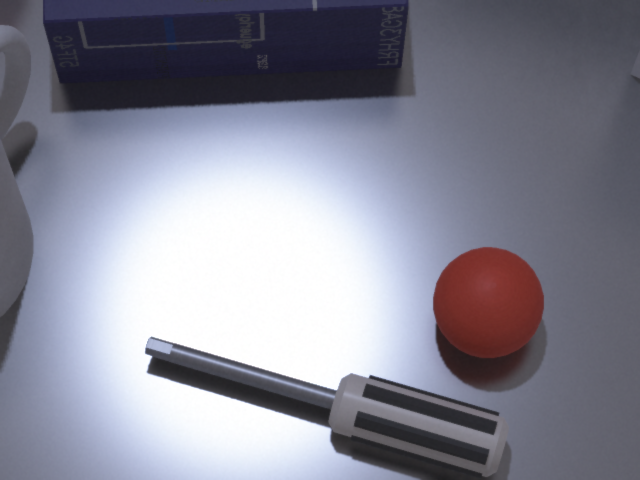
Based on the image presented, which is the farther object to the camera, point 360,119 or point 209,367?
point 360,119

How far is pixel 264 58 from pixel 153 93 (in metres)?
0.049

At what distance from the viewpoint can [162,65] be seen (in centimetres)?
81.6

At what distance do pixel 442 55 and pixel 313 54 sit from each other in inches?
2.25

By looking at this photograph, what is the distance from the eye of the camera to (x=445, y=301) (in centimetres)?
76.4

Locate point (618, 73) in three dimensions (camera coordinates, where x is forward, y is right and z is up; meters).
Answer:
(0.832, 0.124, 0.069)

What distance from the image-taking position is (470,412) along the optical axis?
0.762 metres

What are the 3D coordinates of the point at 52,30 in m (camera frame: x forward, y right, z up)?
(0.780, -0.104, 0.081)

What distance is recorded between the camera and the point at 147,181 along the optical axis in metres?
0.814

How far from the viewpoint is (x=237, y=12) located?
0.775 m

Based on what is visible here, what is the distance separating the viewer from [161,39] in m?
0.793

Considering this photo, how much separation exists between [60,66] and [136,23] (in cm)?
5.0

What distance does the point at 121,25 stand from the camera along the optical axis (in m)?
0.779

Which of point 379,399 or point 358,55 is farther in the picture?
point 358,55

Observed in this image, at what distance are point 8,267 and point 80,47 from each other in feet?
0.310

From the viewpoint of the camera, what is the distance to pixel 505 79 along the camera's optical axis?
0.831 m

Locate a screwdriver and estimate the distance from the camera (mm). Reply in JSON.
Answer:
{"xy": [374, 411], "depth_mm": 758}
